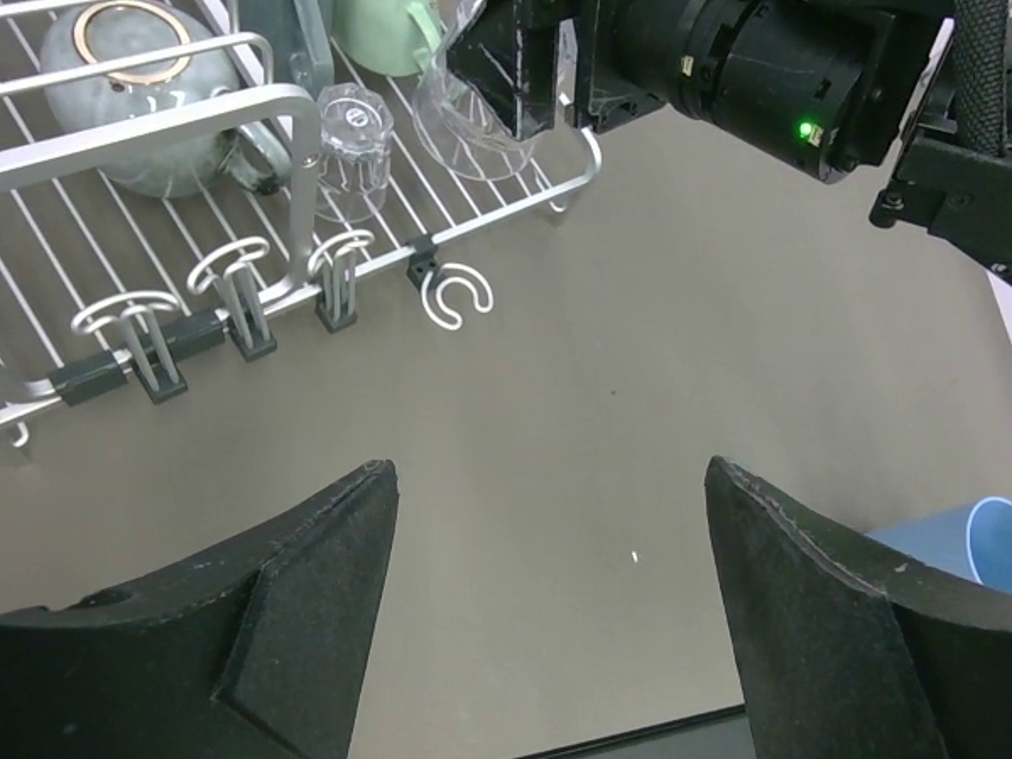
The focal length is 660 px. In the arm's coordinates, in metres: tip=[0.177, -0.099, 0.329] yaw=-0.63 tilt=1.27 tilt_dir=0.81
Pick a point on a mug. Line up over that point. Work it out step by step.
Mug: at (115, 29)
Going straight down, the gripper lands at: (361, 584)
Gap right in the image ~ -0.173 m
Gap up in the image ~ 0.263 m
Image right, in the arm's axes = (cos(yaw), sin(yaw)) = (cos(-0.63), sin(-0.63)) = (0.808, -0.589)
Image up, in the arm's axes = (-sin(yaw), cos(yaw)) = (0.589, 0.808)
Move = gap right * image right + gap up * image up = -0.173 * (0.808, -0.589) + 0.263 * (0.589, 0.808) = (0.015, 0.314) m
Goal = tip + move = (0.177, -0.099) + (0.015, 0.314) = (0.192, 0.215) m
Length of the move = sqrt(0.015**2 + 0.314**2) = 0.314 m
Lined up before moving (within 0.02 m)? 0.314 >= 0.02, so no
